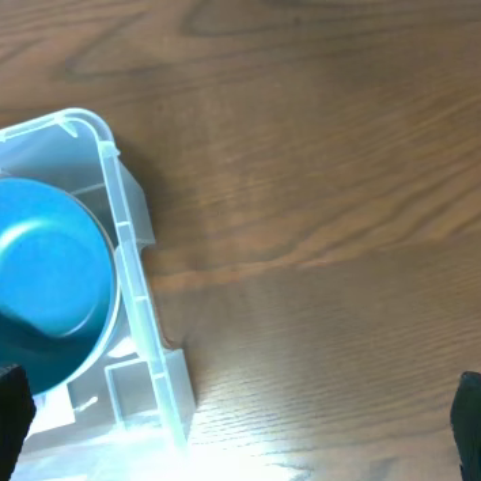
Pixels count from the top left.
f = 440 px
### I'm the arm. In my wrist camera, how far is the container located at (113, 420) above or below where I'm pointing (centimetres)? Return JSON. Use signs: + is up.
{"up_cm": -25.2}

### What side-to-side motion aligns the claw with the blue bowl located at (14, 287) (centimetres)? Return JSON. Use signs: + is right.
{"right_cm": -20.1}

### Along the gripper's forward direction, how far do the fingertips have left to the blue bowl (centimetres)? Return JSON.
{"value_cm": 27.0}

### What's the left-right separation from the fingertips to the container (centimetres)? Return JSON. Use signs: + is right.
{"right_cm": -11.6}

